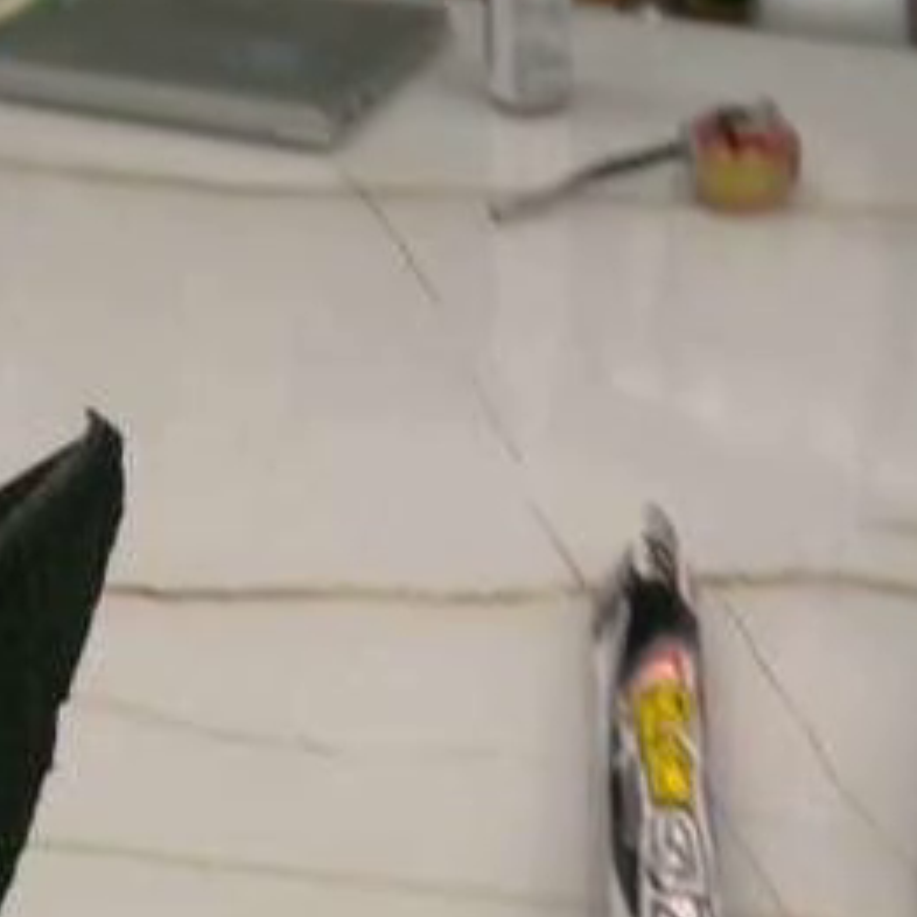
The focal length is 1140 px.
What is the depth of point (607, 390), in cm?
51.0
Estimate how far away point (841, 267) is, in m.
0.580
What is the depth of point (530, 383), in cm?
51.5
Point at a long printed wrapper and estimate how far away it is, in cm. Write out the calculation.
Position in the image: (663, 862)
Edges: (602, 856), (714, 855)
Apparent size = sqrt((714 - 602)^2 + (856 - 855)^2) = 112 px
Physical size: about 3.0 cm
Distance from the camera = focal length * physical size / apparent size = 1140 * 3.0 / 112 = 30.5 cm
